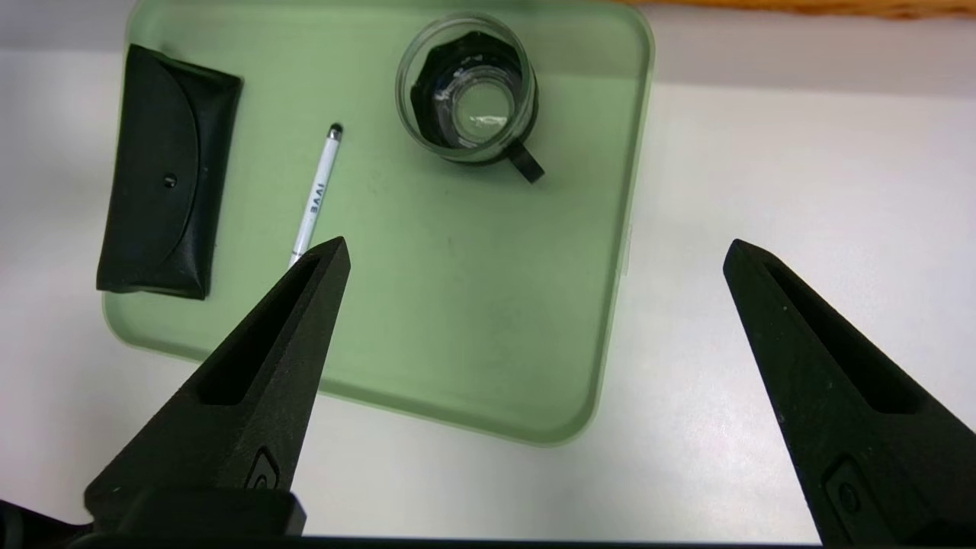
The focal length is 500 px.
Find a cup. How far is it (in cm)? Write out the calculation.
Pixel: (466, 77)
Edge pixels: (397, 105), (536, 95)
Size in pixels = √((536 - 397)² + (105 - 95)²) = 139 px
True size ≈ 7.8 cm
Depth = focal length · true size / size in pixels = 500 · 7.8 / 139 = 28.1 cm
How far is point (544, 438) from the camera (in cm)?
31.0
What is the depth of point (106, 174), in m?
0.392
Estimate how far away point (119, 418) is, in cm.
39.6
